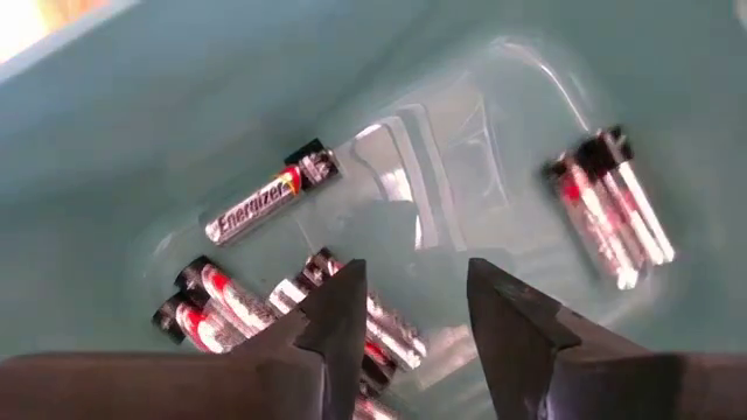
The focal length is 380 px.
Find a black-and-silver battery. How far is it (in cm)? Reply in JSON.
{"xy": [605, 151], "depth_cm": 13.9}
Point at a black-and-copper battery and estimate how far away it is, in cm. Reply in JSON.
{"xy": [587, 203], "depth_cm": 13.9}
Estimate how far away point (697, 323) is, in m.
0.135
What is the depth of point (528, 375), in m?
0.069
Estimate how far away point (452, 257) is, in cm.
13.9
